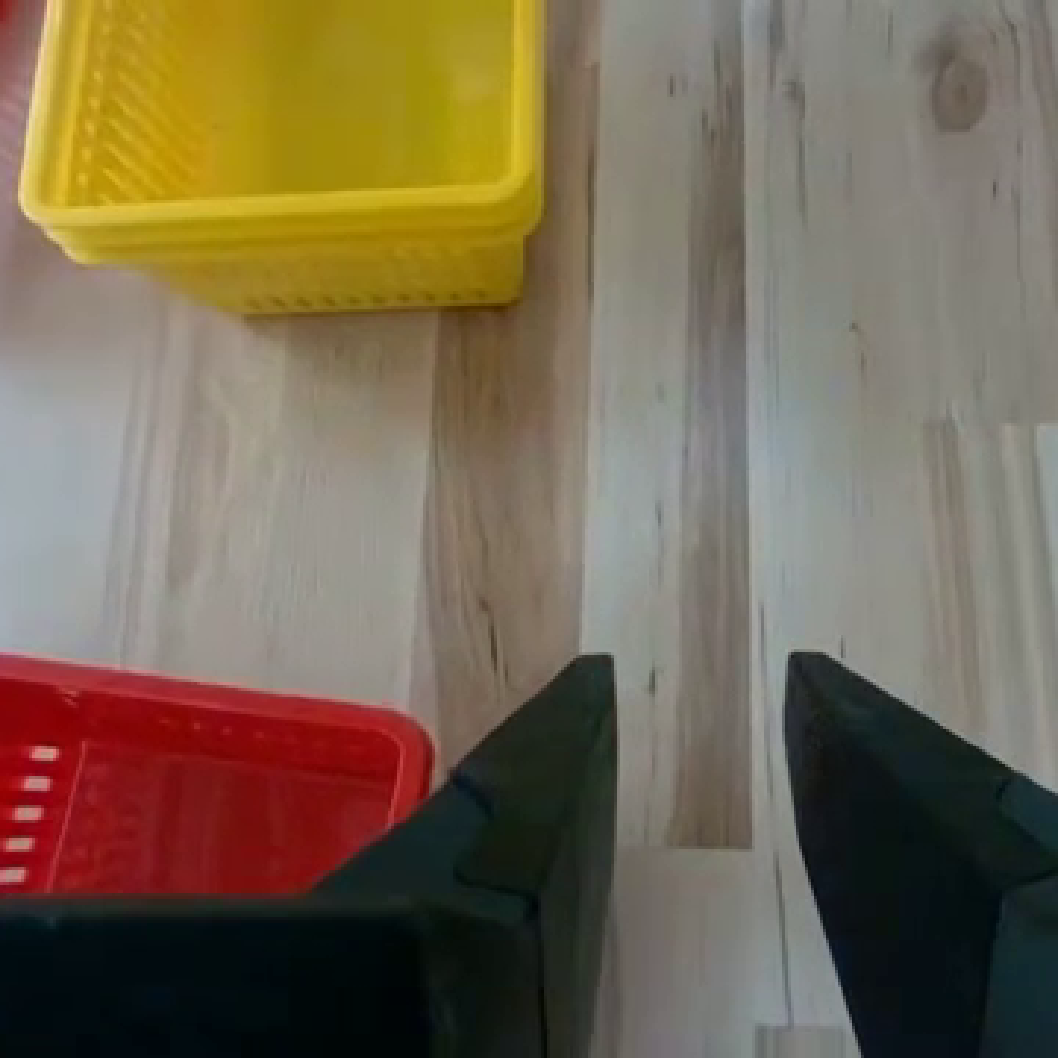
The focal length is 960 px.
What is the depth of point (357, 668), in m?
0.250
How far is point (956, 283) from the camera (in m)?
0.272
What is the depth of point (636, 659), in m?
0.248
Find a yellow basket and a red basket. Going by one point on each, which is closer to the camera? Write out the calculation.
Yellow basket: pixel (280, 157), depth ≈ 28.9 cm
Red basket: pixel (45, 777), depth ≈ 22.9 cm
Comparison: 22.9 < 28.9
Closer: red basket
